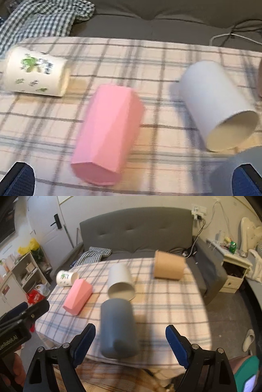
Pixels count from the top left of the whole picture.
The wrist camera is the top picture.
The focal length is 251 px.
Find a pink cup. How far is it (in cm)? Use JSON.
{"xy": [108, 134], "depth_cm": 23.7}
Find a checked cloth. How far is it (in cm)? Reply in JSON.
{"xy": [43, 18], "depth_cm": 82.3}
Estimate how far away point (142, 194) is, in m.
0.247
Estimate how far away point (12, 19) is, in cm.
81.3
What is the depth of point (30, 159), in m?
0.272
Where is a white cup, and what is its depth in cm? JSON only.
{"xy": [216, 111], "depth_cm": 25.2}
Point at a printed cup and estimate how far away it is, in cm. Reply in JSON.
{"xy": [36, 77], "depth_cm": 31.4}
